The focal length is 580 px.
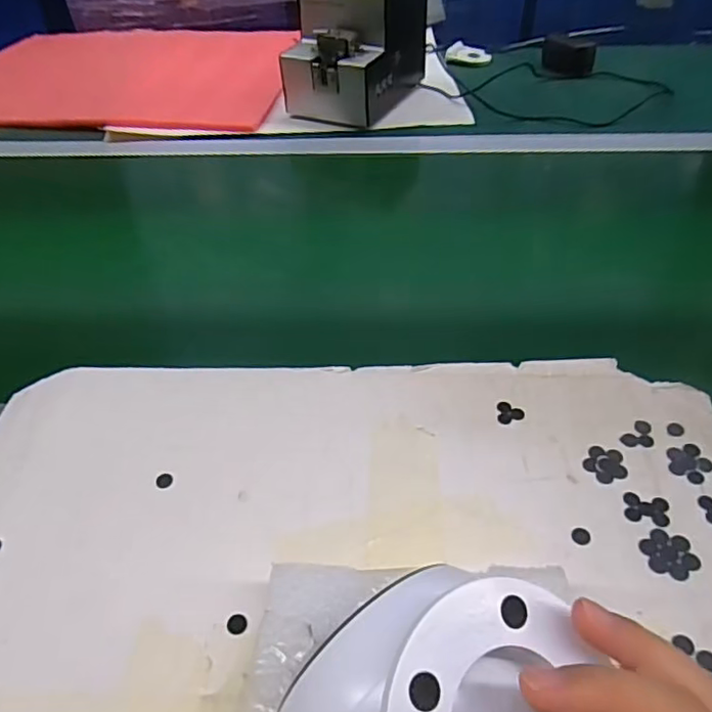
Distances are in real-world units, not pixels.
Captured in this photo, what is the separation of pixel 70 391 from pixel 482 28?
0.982 metres

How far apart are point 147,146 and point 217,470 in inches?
21.24

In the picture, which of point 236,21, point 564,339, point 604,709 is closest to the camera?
point 604,709

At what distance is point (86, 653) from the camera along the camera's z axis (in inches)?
12.02

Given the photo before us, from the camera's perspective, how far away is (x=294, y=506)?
14.14 inches

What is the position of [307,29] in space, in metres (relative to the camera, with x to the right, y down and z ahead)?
(-0.064, -0.426, 0.763)

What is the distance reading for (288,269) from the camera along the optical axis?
1.296 meters

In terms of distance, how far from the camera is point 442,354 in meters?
1.289

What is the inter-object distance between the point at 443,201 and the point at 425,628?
1113mm

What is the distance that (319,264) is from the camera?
50.41 inches

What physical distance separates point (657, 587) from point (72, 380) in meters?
0.411

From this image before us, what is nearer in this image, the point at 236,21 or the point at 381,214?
the point at 236,21

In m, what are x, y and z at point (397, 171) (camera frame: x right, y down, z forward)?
(0.083, -0.371, 1.176)

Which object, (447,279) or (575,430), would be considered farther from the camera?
(447,279)

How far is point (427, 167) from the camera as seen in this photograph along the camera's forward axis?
117.0cm

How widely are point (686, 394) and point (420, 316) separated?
34.77 inches

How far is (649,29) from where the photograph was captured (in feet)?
3.453

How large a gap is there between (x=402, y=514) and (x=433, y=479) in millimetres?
32

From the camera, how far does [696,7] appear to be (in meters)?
1.042

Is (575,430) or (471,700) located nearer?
(471,700)

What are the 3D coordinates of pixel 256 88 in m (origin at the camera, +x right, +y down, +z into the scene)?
(-0.148, -0.397, 0.868)

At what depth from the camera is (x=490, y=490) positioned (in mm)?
364

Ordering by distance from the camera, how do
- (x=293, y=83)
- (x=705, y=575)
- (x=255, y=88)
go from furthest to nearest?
(x=255, y=88) > (x=293, y=83) > (x=705, y=575)
